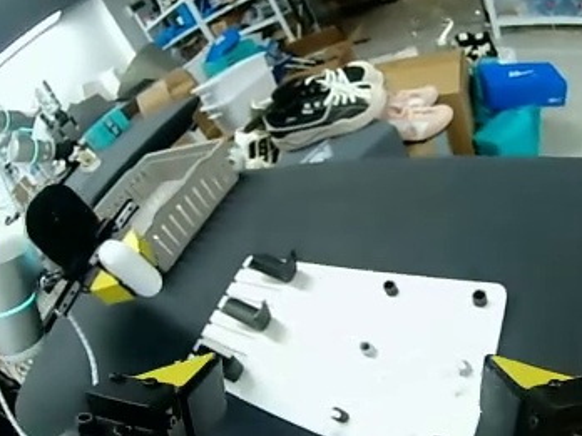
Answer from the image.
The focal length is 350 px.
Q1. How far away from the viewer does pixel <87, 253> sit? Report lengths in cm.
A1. 30.5 cm

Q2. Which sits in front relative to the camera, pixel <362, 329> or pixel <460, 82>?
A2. Pixel <362, 329>

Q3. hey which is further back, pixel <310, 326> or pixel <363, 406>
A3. Pixel <310, 326>

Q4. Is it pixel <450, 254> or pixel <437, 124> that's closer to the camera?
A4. Pixel <450, 254>

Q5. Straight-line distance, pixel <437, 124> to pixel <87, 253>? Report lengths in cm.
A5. 82.1 cm

